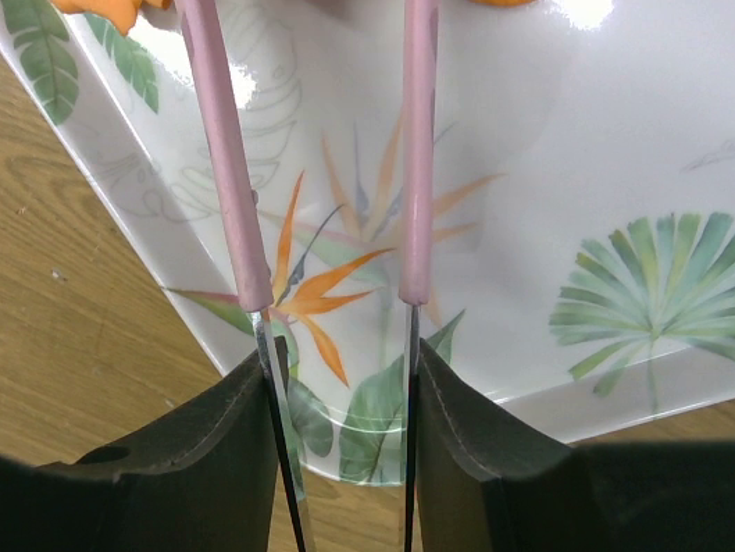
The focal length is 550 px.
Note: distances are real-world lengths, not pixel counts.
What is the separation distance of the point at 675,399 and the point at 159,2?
192 millimetres

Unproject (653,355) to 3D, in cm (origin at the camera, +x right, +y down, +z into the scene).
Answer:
(9.7, 2.7, 18.4)

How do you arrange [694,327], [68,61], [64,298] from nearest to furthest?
[68,61] → [694,327] → [64,298]

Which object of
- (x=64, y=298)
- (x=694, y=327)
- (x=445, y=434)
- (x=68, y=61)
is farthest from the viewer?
(x=64, y=298)

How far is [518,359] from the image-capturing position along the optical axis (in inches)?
7.46

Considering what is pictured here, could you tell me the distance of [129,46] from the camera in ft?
0.501

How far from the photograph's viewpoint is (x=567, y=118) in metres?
0.151

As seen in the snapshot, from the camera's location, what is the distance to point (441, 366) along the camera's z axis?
0.119m

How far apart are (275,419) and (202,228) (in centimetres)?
7.7

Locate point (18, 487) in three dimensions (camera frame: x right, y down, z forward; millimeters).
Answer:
(-26, 16, 41)

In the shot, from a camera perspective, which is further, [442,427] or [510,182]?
[510,182]

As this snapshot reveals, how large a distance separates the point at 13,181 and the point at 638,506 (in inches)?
8.10

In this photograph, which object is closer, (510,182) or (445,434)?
(445,434)

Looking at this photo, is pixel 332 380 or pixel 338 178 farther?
pixel 332 380

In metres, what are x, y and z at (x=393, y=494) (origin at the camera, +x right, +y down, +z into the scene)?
(0.011, 0.093, 0.231)

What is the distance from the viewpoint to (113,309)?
0.657ft

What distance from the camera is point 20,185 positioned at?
181 mm

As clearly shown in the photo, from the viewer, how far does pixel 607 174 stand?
6.18 inches

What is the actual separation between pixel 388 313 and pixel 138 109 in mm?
101

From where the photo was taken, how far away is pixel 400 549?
0.808 feet

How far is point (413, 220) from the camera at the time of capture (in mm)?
112

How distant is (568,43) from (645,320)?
0.302ft

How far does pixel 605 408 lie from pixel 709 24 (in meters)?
0.119
